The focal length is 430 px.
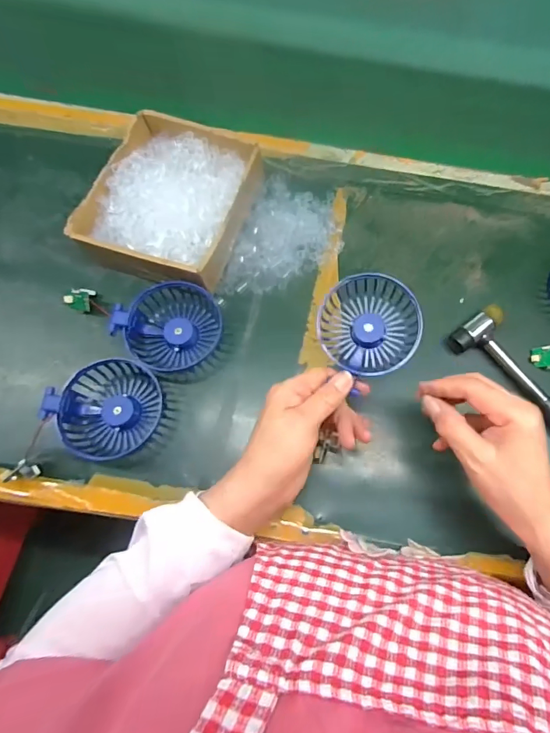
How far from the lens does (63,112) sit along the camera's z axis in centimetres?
53.3

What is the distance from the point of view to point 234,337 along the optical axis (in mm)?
449

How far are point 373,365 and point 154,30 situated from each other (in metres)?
0.67

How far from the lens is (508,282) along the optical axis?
0.46m

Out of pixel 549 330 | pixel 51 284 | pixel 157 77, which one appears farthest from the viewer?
pixel 157 77

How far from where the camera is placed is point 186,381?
1.432 ft

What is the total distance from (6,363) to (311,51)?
0.69 meters

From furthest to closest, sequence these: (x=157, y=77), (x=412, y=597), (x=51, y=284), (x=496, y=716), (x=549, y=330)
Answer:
(x=157, y=77) > (x=51, y=284) > (x=549, y=330) > (x=412, y=597) > (x=496, y=716)

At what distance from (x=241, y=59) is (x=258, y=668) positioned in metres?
0.85

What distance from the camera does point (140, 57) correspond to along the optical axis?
27.97 inches

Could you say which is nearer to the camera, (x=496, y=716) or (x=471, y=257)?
(x=496, y=716)

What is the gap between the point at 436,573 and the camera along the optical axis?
302mm

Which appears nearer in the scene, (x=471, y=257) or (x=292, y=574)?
(x=292, y=574)

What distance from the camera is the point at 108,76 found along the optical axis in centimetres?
71.2

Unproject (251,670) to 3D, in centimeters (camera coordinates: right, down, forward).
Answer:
(-0.8, 15.4, 22.9)

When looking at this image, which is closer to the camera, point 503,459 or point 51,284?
point 503,459

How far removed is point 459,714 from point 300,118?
0.88 metres

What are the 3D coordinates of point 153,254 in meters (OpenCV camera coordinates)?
(-0.110, -0.109, 0.433)

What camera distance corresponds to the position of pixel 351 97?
76.8cm

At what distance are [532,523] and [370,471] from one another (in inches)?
5.77

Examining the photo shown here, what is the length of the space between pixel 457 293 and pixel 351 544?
0.900 feet

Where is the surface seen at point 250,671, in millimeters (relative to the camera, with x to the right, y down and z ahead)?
(-9, 154, 228)

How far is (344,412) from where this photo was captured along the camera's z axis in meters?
0.35
